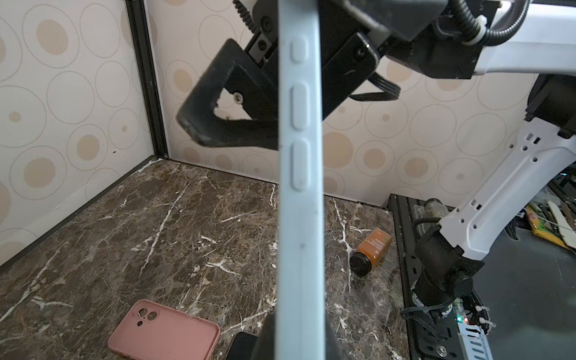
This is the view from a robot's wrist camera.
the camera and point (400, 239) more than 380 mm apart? Yes
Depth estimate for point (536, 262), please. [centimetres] 59.5 cm
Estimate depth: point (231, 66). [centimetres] 13.8 cm
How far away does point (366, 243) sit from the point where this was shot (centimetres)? 54.6 cm
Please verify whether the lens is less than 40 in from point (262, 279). Yes
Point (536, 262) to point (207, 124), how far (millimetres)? 796 mm
